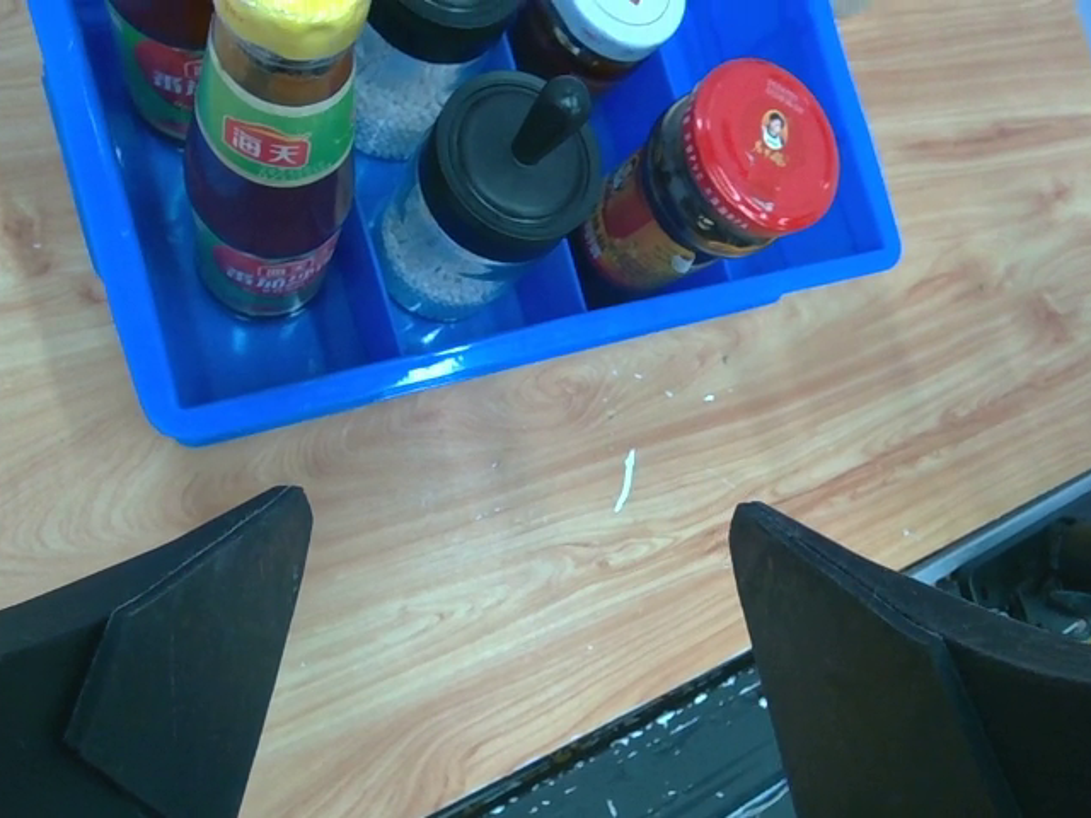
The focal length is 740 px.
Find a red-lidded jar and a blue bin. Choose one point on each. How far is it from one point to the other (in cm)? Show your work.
Red-lidded jar: pixel (725, 186), depth ≈ 25.0 cm
Blue bin: pixel (232, 375), depth ≈ 31.2 cm
Offset in the image plane ≈ 20.2 cm
Depth offset = 31.2 − 25.0 = 6.2 cm
Distance = √(offset in the image plane² + depth offset²) = √(20.2² + 6.2²) = 21.1 cm
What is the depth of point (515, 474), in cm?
36.1
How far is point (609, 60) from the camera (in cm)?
30.4
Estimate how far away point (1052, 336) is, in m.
0.537
